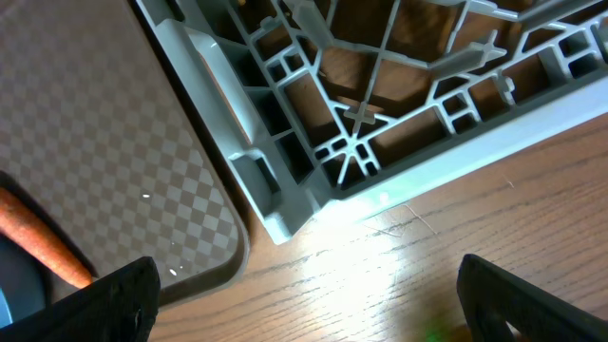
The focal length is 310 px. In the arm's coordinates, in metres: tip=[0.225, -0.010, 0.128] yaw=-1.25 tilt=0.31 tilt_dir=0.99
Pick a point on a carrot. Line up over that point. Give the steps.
Carrot: pixel (24, 228)
Going straight down, the gripper lands at: (336, 188)
Offset right in the picture ~ -0.281 m
Offset up in the picture ~ -0.054 m
Picture right, in the arm's axes = (cos(yaw), sin(yaw)) = (cos(-1.25), sin(-1.25)) = (0.315, -0.949)
Picture up, in the arm's axes = (-sin(yaw), cos(yaw)) = (0.949, 0.315)
Move = offset right * picture right + offset up * picture up = -0.281 * (0.315, -0.949) + (-0.054) * (0.949, 0.315) = (-0.140, 0.250) m
Target = tip + move = (0.225, -0.010) + (-0.140, 0.250) = (0.085, 0.240) m
Length of the move = sqrt((-0.140)**2 + 0.250**2) = 0.287 m
Lined up to begin with (within 0.02 m)? 0.287 >= 0.02, so no
